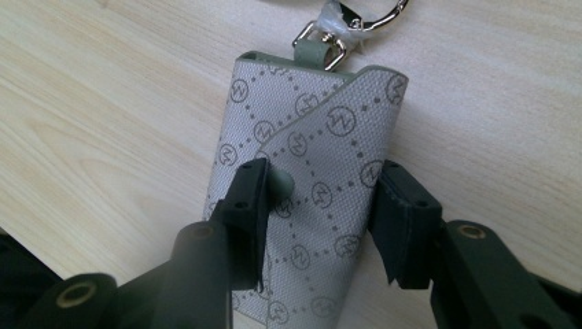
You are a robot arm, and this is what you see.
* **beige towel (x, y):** no beige towel in view
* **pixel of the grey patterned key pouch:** (312, 130)
